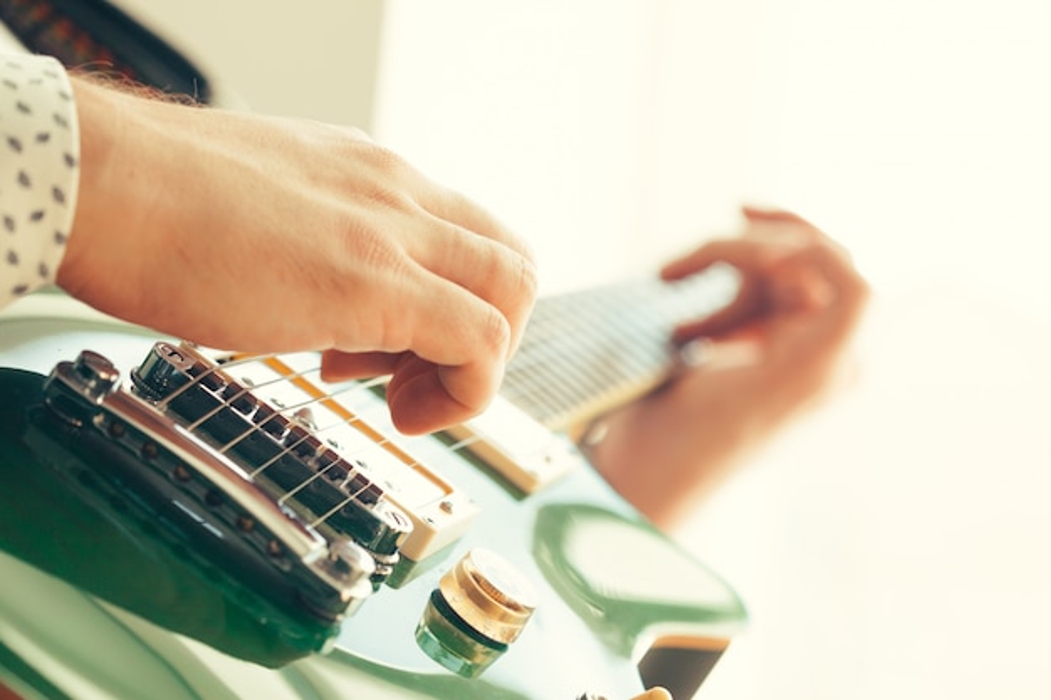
For this image, is the camera closer to the volume knob seen at 475,613 or not, when compared with point 904,501? Reply YES or NO.
Answer: YES
depth from camera for the guitar bridge seen at 219,480
In millimeters, please.
Answer: Approximately 347 millimetres
Which sits further from the lens, point 914,442 or the guitar neck?
Answer: Point 914,442
From the camera's point of view, is point 150,556 more than 180 millimetres away? Reply YES or NO.
Answer: YES
Quick one: depth of point 284,467? In millimeters, please.
Answer: Approximately 369 millimetres
Length of the straight line joining the volume knob seen at 475,613 and the guitar bridge seen at 219,480? In millimeters, please.
Answer: Approximately 70 millimetres
Based on this photo, what's the distance between the guitar neck seen at 605,344 and point 150,556? In millimeters, please.
Answer: Approximately 322 millimetres
